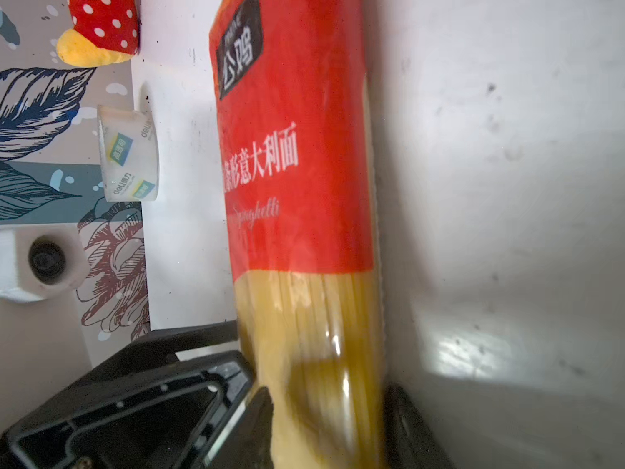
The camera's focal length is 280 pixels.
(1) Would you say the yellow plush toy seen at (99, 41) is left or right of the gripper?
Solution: I'd say left.
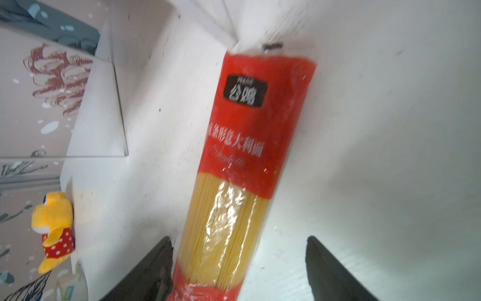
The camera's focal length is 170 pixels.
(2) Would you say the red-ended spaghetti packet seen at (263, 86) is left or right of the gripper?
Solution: I'd say right.
